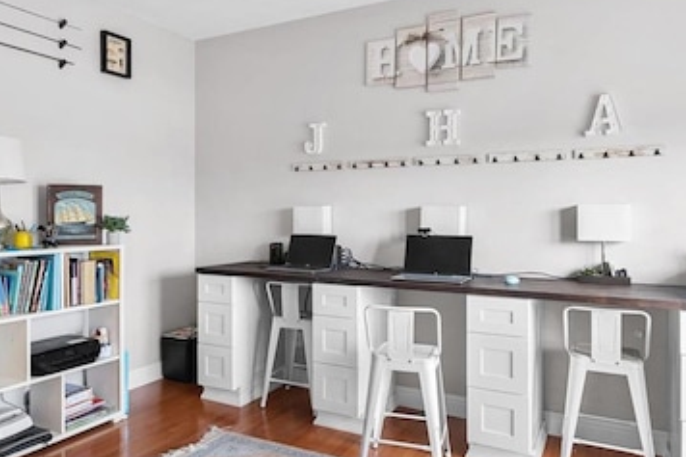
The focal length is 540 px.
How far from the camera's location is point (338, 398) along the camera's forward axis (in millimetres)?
3191

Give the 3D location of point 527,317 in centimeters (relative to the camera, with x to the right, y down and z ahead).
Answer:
(90, 44, 274)

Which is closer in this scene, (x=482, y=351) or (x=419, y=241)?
(x=482, y=351)

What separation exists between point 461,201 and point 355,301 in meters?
0.96

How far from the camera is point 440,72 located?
3.54 meters

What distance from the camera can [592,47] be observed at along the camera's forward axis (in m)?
3.16

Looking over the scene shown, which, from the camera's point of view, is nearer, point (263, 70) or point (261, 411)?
point (261, 411)

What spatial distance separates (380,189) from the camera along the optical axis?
3.73 m

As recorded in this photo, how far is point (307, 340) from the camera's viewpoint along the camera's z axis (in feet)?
11.7

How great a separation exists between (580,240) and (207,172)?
9.23 ft

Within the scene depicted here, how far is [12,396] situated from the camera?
9.85ft

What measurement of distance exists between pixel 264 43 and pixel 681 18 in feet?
8.75

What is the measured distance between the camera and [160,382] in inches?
157

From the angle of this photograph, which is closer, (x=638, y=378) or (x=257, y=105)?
(x=638, y=378)

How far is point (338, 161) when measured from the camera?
3875 millimetres

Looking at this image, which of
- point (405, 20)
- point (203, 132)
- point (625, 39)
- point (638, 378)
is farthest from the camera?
point (203, 132)

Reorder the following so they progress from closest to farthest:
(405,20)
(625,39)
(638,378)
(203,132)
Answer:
1. (638,378)
2. (625,39)
3. (405,20)
4. (203,132)

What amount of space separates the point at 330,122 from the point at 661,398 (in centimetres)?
262

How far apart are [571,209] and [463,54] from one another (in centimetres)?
116

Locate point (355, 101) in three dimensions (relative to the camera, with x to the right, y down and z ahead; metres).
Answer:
(0.08, -0.90, 3.82)

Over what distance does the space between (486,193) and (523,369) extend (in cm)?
113

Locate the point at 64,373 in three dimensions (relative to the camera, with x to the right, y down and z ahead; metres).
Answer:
(-1.56, 0.81, 2.91)

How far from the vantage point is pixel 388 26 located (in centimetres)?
369
